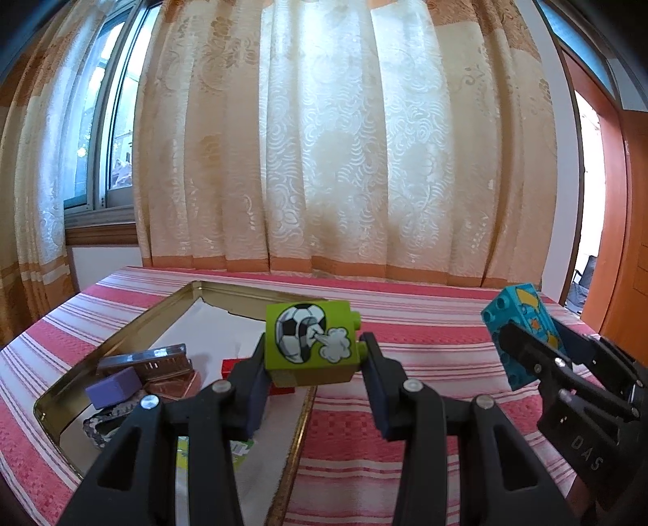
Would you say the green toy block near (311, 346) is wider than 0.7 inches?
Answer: yes
